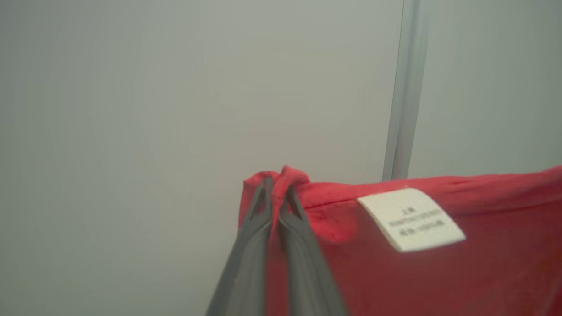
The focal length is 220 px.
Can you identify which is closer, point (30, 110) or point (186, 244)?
point (30, 110)

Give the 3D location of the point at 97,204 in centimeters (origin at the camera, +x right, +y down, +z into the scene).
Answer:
(-28.5, 7.2, 33.3)

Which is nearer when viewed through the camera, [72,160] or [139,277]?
[72,160]

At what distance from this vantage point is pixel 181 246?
38.8 centimetres

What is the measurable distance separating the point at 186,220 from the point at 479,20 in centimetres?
69.5

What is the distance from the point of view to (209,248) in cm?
40.7

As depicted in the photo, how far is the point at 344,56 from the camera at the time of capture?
0.41 meters

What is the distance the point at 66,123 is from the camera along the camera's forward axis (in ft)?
1.00

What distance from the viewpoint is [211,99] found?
36.7 centimetres

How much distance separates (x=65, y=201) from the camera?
0.32 metres

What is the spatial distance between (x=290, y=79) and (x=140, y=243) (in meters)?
0.38

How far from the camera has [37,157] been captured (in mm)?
298

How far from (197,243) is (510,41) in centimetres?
76.2

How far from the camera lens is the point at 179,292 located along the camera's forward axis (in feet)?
1.31

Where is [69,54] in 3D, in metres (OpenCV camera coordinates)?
(-0.288, -0.143, 0.296)

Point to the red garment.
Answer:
(443, 284)

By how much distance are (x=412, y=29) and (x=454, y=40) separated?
0.10 meters

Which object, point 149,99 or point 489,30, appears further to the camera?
point 489,30
